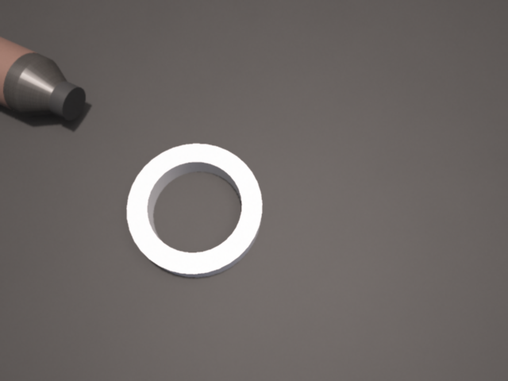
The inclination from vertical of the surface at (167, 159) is 90°.
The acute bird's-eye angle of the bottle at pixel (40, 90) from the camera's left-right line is 25°.
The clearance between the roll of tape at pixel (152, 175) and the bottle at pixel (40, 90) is 0.082 m.
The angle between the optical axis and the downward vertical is 18°.
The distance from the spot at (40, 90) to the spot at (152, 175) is 0.116 m.
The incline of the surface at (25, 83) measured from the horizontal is 36°.
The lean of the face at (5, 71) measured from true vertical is 75°.
